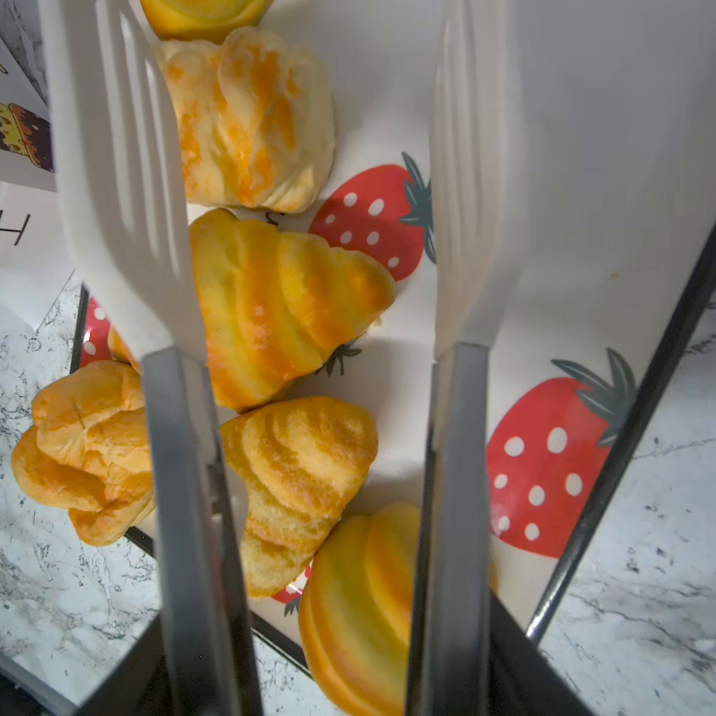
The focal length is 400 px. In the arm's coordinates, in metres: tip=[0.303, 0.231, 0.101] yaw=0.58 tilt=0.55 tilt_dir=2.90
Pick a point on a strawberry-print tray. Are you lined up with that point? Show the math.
Strawberry-print tray: pixel (635, 172)
Where the gripper would land: (430, 461)
Offset right in the image ≈ 0.067 m
Offset up in the image ≈ 0.104 m
Image right, in the arm's axes = (cos(yaw), sin(yaw)) = (cos(0.58), sin(0.58)) = (0.836, 0.548)
Image up, in the arm's axes = (-sin(yaw), cos(yaw)) = (-0.548, 0.836)
Move = offset right × image right + offset up × image up = 0.067 × (0.836, 0.548) + 0.104 × (-0.548, 0.836) = (-0.001, 0.124) m
New position = tip + move = (0.303, 0.231) + (-0.001, 0.124) = (0.302, 0.355) m
Distance to move = √((-0.001)² + 0.124²) = 0.124 m
Lined up (within 0.02 m)? 0.124 ≥ 0.02, so no
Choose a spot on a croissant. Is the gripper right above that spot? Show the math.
Croissant: pixel (293, 296)
Where the gripper would land: (430, 461)
Offset right in the image ≈ -0.046 m
Offset up in the image ≈ 0.065 m
Image right, in the arm's axes = (cos(yaw), sin(yaw)) = (cos(0.58), sin(0.58)) = (0.836, 0.548)
Image up, in the arm's axes = (-sin(yaw), cos(yaw)) = (-0.548, 0.836)
Move = offset right × image right + offset up × image up = -0.046 × (0.836, 0.548) + 0.065 × (-0.548, 0.836) = (-0.074, 0.029) m
New position = tip + move = (0.303, 0.231) + (-0.074, 0.029) = (0.229, 0.260) m
Distance to move = √((-0.074)² + 0.029²) = 0.079 m
Lined up (within 0.02 m)? 0.079 ≥ 0.02, so no
